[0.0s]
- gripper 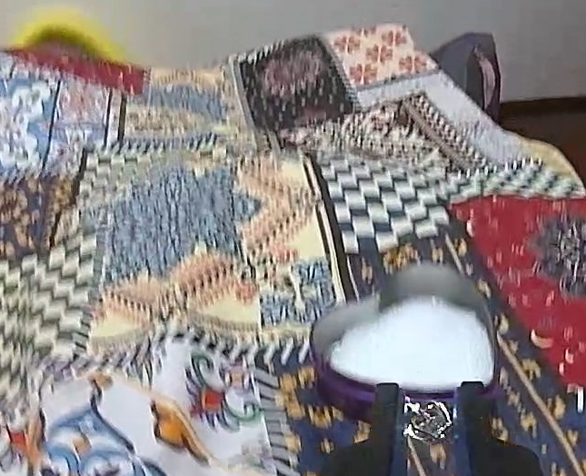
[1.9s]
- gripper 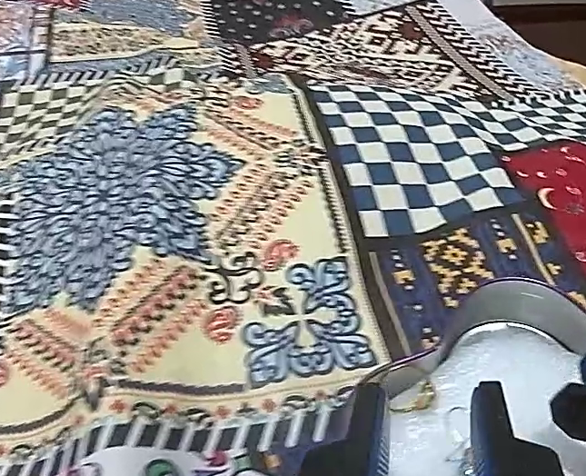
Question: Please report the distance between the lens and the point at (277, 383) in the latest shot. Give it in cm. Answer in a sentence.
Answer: The depth is 20 centimeters.

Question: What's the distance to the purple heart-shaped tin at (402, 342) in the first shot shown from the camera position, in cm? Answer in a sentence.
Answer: It's about 29 centimeters away.

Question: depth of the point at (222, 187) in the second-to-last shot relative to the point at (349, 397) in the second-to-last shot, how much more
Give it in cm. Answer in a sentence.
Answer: It's 15 centimeters farther away.

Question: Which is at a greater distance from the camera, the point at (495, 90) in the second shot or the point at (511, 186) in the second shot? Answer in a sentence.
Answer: It would be the point at (495, 90) in the second shot.

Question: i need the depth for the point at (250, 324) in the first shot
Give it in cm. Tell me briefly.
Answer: Looks like 33 centimeters.

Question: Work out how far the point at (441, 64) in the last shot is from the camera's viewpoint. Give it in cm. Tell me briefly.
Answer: About 47 centimeters from the camera.

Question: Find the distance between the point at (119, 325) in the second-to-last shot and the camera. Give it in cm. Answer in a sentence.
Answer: It's about 33 centimeters away.

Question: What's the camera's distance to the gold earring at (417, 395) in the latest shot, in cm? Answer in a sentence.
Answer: I'd estimate 18 centimeters.

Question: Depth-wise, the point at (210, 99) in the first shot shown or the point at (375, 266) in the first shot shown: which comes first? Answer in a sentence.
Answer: The point at (375, 266) in the first shot shown sits closer.

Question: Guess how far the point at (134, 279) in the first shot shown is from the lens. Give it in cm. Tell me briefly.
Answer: 37 centimeters.

